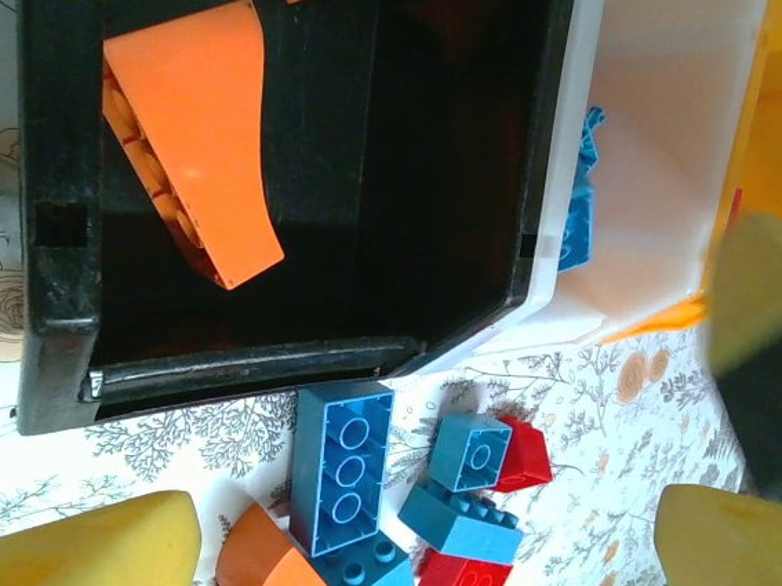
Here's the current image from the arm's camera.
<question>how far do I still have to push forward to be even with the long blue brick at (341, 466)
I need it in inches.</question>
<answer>It's 3.5 in.</answer>
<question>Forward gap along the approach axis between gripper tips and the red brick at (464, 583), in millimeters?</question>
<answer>Close to 118 mm.</answer>
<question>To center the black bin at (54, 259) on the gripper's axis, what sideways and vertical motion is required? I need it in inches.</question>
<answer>The gripper should go 2.2 in to the left and 1.7 in up.</answer>
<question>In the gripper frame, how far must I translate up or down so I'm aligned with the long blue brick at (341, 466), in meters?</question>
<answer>Move 0.068 m down.</answer>
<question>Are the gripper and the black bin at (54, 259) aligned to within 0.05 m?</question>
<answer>no</answer>
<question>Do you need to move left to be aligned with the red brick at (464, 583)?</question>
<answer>no</answer>
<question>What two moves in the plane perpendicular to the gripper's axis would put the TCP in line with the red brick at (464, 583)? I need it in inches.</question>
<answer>The sideways and vertical offset from the gripper's axis to the red brick at (464, 583) is 0.9 in to the right and 6.8 in down.</answer>
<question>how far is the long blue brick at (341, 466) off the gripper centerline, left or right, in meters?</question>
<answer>Best guess: 0.031 m to the left.</answer>
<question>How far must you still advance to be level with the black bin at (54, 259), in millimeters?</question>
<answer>About 7 mm along the axis.</answer>
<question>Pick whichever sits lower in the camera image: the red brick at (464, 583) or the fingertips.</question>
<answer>The red brick at (464, 583) is lower in the camera image.</answer>
